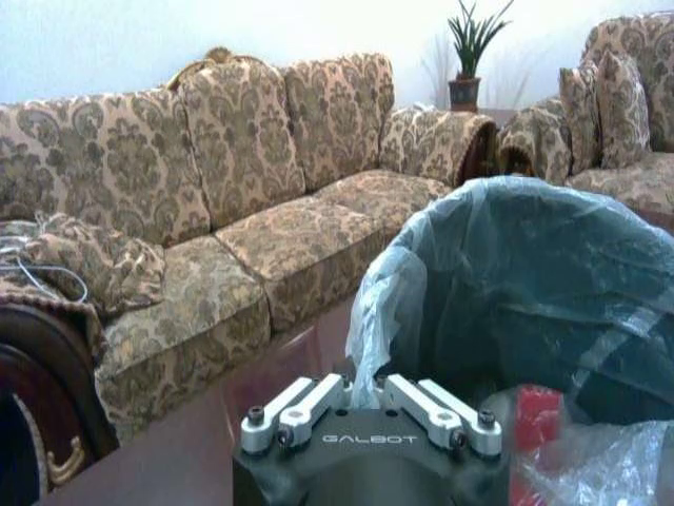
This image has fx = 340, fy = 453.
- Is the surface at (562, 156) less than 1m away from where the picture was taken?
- No
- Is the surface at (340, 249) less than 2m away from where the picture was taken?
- Yes
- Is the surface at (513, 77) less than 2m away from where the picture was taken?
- No
